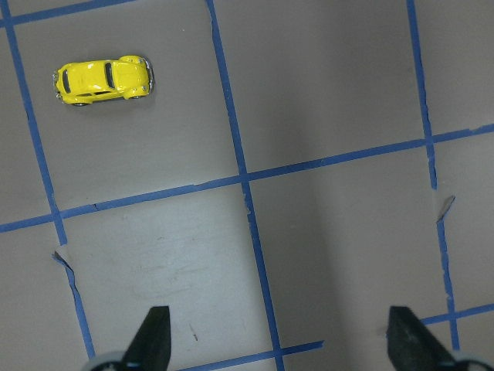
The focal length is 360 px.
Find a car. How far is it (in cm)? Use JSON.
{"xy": [103, 79], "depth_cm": 41.0}
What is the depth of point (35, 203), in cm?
44.9
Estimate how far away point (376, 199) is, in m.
0.46
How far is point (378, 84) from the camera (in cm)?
44.8
